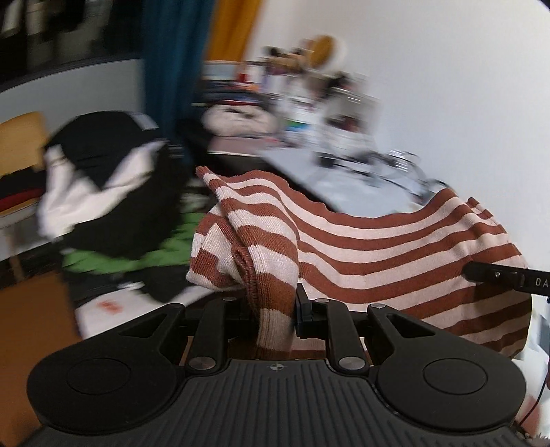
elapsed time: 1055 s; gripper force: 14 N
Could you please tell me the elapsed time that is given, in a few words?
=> 1055 s
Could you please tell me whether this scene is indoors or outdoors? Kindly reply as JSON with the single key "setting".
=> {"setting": "indoors"}
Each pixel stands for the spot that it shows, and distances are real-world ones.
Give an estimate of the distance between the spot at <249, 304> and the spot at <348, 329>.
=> 45 mm
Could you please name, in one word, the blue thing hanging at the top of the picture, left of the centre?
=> Curtain
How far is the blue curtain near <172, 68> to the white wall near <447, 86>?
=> 1026 mm
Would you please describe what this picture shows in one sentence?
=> A black gripper holds up a piece of brown and white striped fabric in a cluttered room, with a blurry background of piled cloth, a table and curtains.
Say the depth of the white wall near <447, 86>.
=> 612 mm
